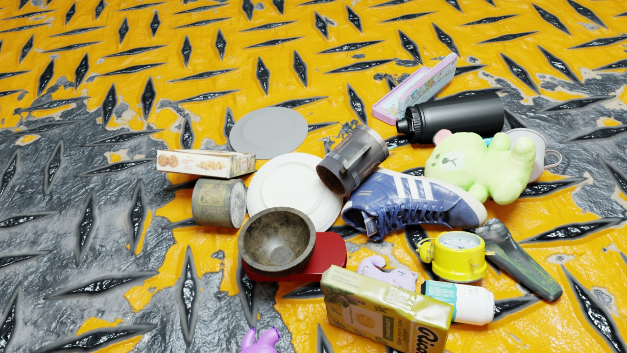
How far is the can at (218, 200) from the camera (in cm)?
82.1
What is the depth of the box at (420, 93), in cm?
101.0
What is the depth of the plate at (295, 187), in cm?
82.5
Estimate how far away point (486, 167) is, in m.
0.743
